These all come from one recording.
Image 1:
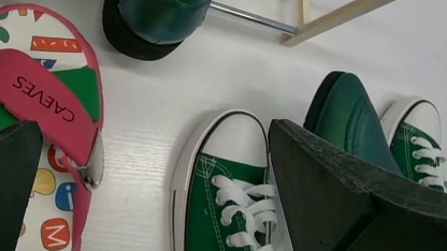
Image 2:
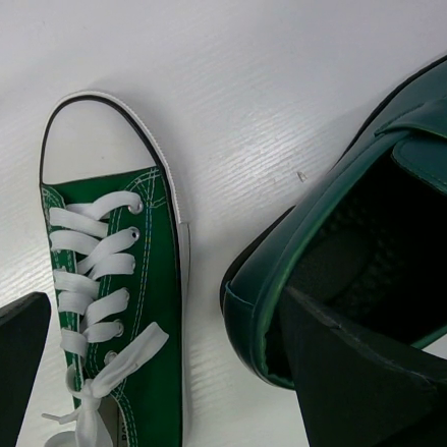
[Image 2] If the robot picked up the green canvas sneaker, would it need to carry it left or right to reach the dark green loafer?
right

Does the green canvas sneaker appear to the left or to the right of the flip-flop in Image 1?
right

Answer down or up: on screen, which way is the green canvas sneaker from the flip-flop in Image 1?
down

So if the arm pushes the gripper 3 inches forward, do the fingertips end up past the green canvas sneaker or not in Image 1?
yes

